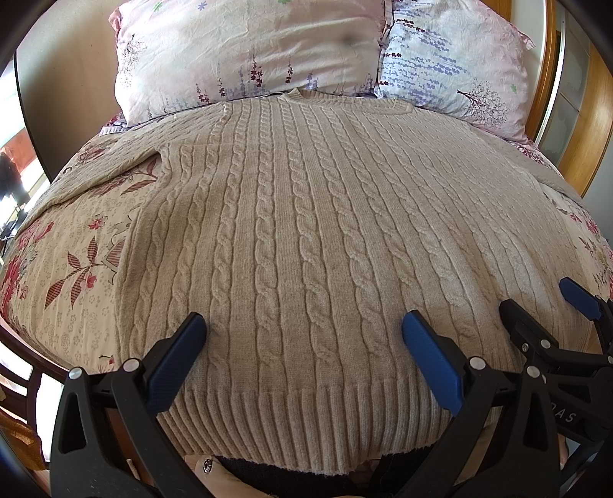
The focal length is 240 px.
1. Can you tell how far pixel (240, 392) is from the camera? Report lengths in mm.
86 mm.
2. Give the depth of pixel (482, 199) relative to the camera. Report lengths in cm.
16.8 cm.
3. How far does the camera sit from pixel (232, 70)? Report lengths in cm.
28.2 cm.
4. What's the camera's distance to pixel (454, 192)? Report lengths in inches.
6.8 in.
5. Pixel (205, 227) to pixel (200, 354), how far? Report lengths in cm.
8.4 cm.
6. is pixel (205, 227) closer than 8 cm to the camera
No.
